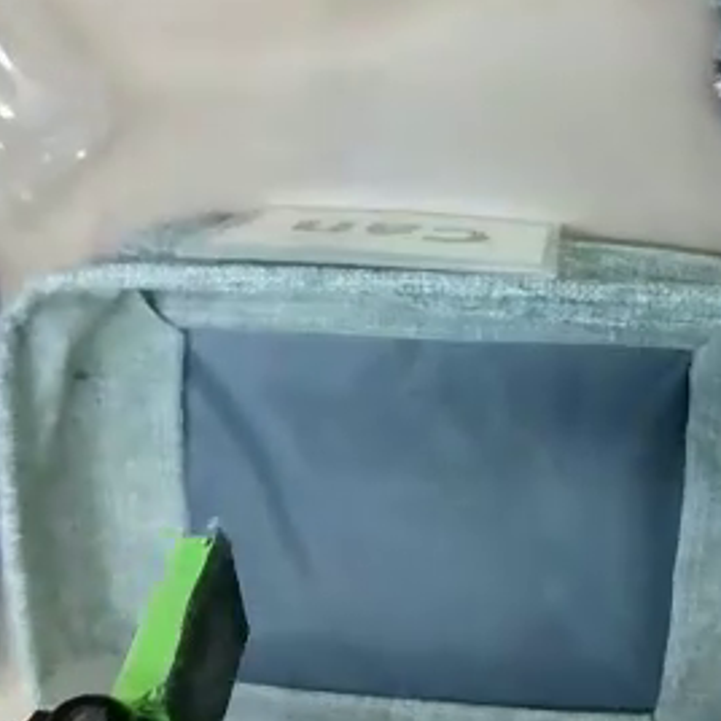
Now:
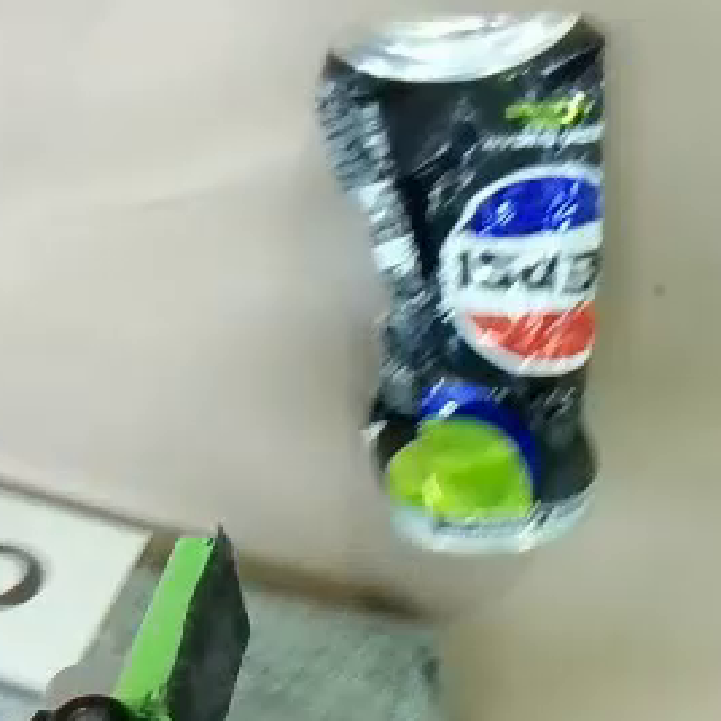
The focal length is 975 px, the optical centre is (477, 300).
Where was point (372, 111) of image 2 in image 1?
out of view
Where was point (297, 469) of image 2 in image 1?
[657, 154]
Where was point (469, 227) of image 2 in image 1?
out of view
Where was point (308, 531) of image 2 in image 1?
[670, 204]
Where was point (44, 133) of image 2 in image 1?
out of view
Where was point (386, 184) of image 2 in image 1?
out of view
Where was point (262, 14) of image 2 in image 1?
out of view
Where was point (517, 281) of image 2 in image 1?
out of view
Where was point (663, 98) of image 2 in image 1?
out of view
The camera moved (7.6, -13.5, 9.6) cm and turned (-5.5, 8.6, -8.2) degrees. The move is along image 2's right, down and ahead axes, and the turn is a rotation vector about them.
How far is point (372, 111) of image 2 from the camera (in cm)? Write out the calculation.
Match in image 1: out of view, so can't triangulate
Depth by eye: about 21.9 cm
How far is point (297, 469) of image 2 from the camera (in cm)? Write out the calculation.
Match in image 1: (657, 154)
Lens distortion: small
Without the rotation = (657, 154) rotated by (5.5, -8.6, 8.2) degrees = (536, 77)
Parallax in y = 77 - 469 = -392 px
Pixels from centre = 77 - 300 = -223 px
Depth = (focal length * move down - pixels from centre * move ahead) / parallax = (975 * (-13.5) - (-223) * 9.6) / (-392) = (-13162.5 - (-2140.8)) / (-392) = -11021.7 / (-392) = 28.1 cm
